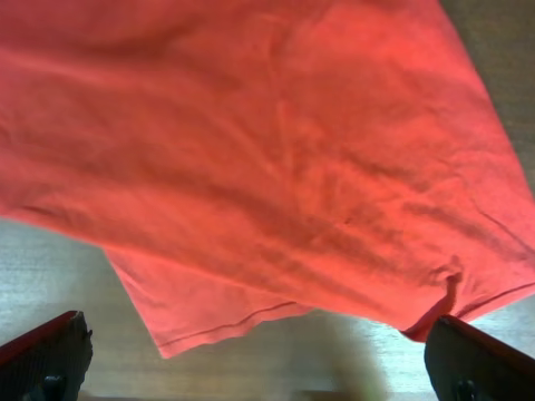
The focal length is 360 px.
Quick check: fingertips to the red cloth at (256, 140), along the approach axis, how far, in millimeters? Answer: 248
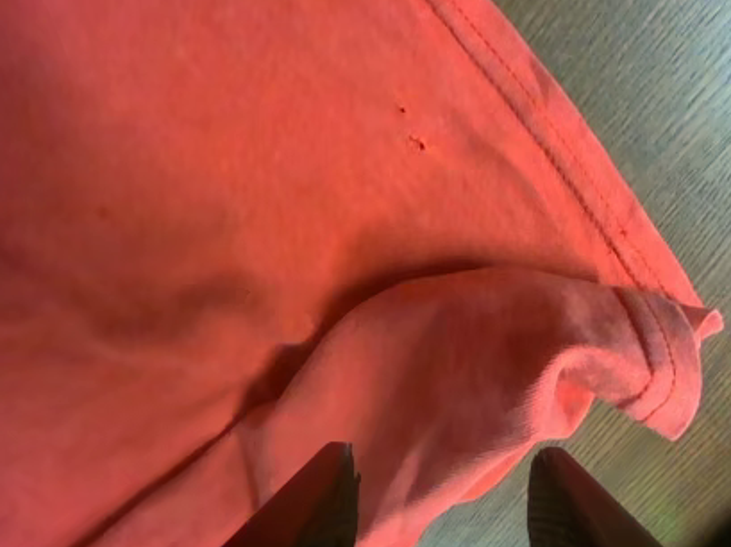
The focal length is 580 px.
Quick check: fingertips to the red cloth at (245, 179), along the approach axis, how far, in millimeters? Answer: 110
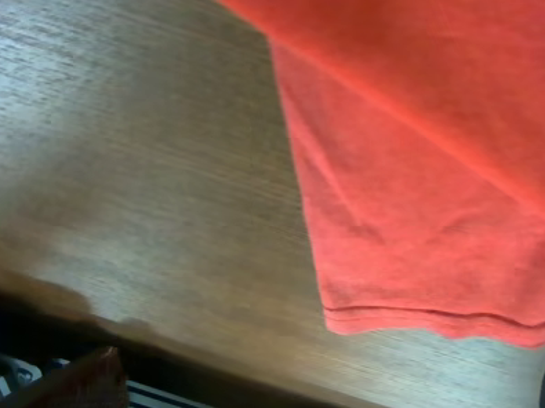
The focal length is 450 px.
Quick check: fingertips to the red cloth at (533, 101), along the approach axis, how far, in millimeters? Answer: 75
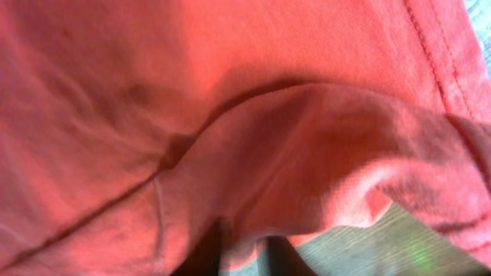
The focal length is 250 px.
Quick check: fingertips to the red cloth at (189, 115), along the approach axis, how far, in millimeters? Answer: 52
